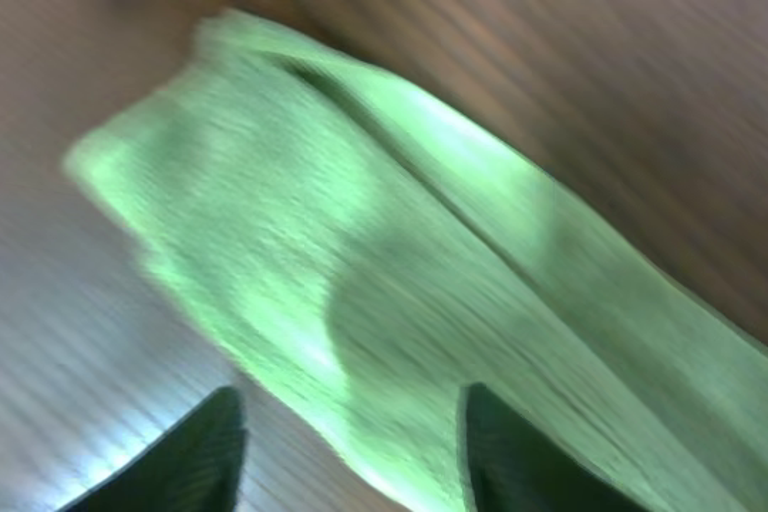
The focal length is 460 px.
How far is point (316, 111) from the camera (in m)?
0.181
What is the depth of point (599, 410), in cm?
17.6
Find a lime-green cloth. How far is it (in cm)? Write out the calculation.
Pixel: (388, 265)
Edge pixels: (340, 453), (555, 183)
Size in pixels = √((555 − 340)² + (453 − 183)²) = 345 px
Physical size ≈ 13.3 cm
Depth = focal length × physical size ÷ size in pixels = 460 × 13.3 ÷ 345 = 17.7 cm
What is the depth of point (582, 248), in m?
0.180
